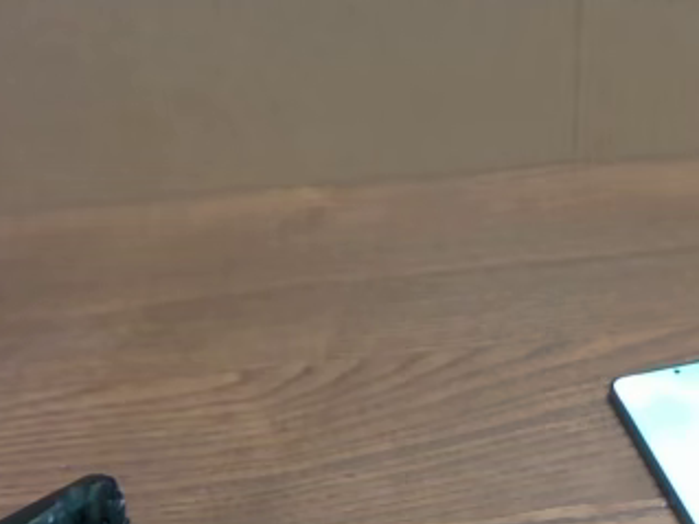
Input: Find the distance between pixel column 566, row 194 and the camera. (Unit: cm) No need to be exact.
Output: 55
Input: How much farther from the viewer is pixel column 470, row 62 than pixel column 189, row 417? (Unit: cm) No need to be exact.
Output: 19
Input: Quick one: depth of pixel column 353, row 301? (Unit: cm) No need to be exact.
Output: 45
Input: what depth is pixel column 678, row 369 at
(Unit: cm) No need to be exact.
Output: 34
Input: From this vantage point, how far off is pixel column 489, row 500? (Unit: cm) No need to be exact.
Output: 30
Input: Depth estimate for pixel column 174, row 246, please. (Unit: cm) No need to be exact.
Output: 55
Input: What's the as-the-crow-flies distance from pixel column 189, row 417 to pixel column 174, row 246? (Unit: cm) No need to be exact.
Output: 20
